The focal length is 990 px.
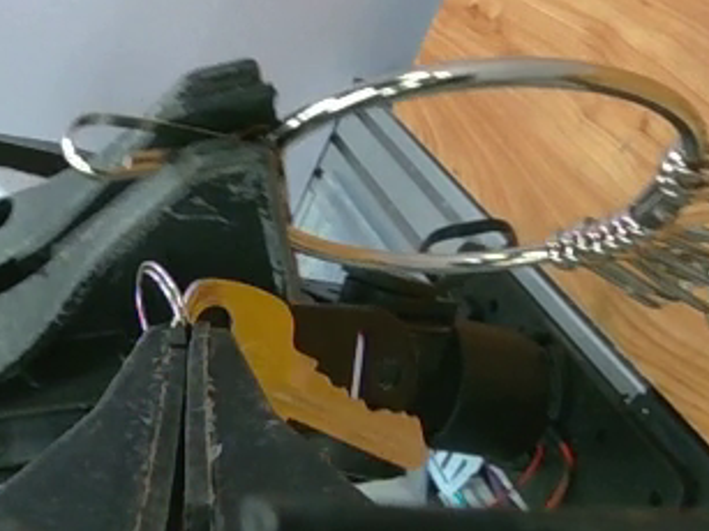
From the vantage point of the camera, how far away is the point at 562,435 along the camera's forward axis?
0.47m

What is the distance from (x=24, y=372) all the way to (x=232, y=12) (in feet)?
1.64

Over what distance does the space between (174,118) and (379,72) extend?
580 mm

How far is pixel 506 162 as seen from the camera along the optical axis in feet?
1.85

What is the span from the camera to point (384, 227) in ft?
2.17

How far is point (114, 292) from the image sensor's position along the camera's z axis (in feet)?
0.64

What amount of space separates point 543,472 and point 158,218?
338mm

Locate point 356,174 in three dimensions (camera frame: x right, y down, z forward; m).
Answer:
(-0.001, -0.065, 0.705)

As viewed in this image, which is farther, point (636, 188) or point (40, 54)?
point (40, 54)

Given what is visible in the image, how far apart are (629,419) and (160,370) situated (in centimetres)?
35.8

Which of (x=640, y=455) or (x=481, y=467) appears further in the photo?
(x=481, y=467)

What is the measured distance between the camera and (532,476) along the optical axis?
481mm

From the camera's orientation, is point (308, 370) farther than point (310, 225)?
No

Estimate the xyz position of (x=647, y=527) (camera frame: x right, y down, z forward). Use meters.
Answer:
(0.010, 0.009, 0.036)

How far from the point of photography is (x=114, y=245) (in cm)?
18.2

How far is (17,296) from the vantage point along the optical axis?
19.9 cm

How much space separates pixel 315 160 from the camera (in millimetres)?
760
